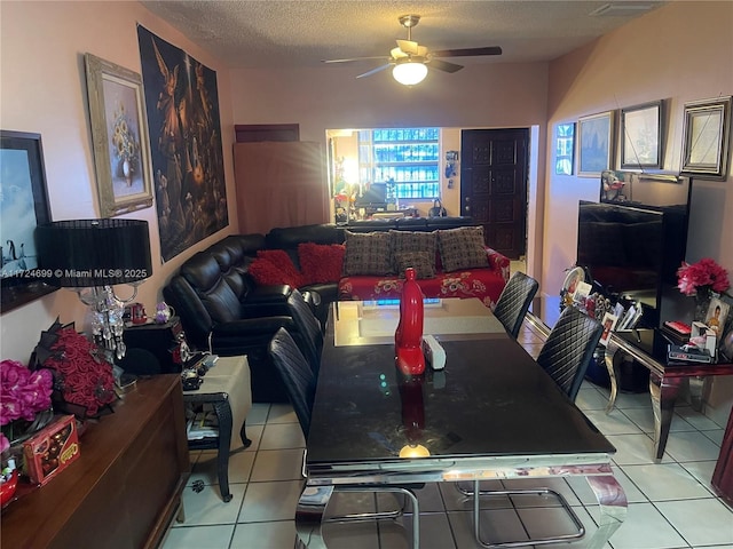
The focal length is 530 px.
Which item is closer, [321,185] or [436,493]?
[436,493]

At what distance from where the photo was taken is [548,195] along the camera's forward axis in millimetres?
5750

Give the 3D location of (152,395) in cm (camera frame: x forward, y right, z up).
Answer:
(216, -87, -49)

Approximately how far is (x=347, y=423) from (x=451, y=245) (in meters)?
3.61

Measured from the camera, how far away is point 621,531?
7.54 feet

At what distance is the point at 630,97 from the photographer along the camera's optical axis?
13.4ft

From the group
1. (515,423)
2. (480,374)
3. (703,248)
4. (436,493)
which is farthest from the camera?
(703,248)

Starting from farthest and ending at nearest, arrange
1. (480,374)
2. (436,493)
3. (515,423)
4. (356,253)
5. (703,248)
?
(356,253) > (703,248) > (436,493) > (480,374) > (515,423)

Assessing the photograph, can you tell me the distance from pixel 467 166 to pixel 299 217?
10.8 ft

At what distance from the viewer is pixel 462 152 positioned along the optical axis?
26.1ft

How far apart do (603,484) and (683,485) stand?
1350 mm

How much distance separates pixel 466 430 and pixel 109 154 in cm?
223

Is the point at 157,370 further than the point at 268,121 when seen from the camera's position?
No

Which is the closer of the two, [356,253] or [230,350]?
[230,350]

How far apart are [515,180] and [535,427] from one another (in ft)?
22.2

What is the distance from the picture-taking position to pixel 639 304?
3.36 metres

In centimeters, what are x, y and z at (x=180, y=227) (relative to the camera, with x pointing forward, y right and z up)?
(383, -134, 34)

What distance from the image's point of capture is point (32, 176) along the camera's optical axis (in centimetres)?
204

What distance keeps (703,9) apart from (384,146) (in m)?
6.29

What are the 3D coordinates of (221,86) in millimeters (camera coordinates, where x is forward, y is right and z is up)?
(5242, -1431, 1861)

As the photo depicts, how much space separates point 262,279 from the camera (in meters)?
4.63

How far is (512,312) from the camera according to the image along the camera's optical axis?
2.96 metres

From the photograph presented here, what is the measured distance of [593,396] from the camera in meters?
3.60
